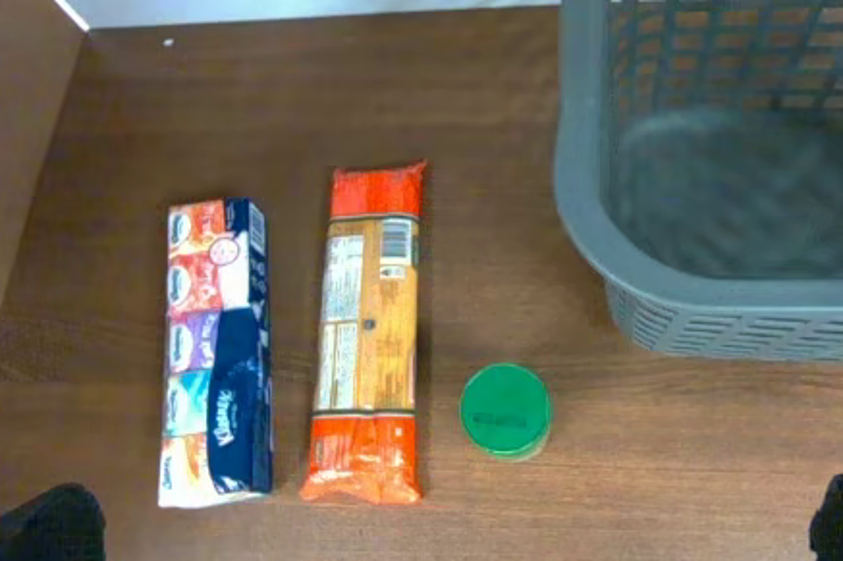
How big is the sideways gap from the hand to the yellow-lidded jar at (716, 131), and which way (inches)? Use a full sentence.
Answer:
The camera can't see the yellow-lidded jar from here.
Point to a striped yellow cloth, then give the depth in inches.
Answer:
This photo doesn't show any striped yellow cloth.
